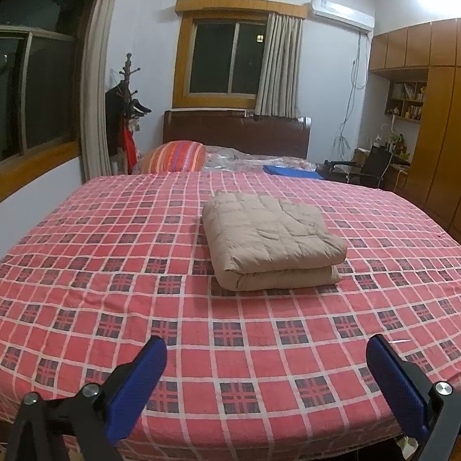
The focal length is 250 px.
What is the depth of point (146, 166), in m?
1.64
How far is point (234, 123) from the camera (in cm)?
285.6
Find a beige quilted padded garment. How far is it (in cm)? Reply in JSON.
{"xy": [272, 239], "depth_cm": 40.5}
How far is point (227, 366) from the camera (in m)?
0.29
